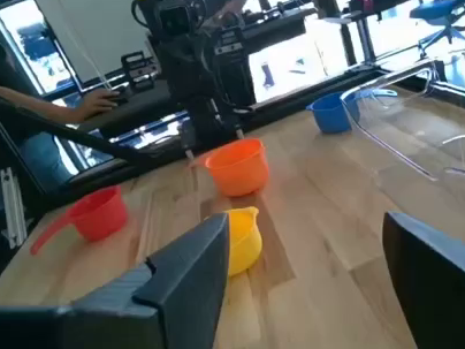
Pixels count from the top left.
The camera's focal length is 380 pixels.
Would the hand remain short of the yellow cup at (246, 242) following a 10 cm forward move along its axis?
Yes

In end-effector terms, how much left/right and up/down until the tool tip points at the yellow cup at (246, 242), in cm?
Shift 3.9 cm to the left and 14.5 cm down.

How much left-right adjustment before the fingers are lined up with the orange cup at (230, 168), in cm?
Looks like 7.1 cm to the left.

How far is the orange cup at (230, 168) in front of your fingers, counting only the direction they point, in cm?
The orange cup at (230, 168): 36.9 cm.

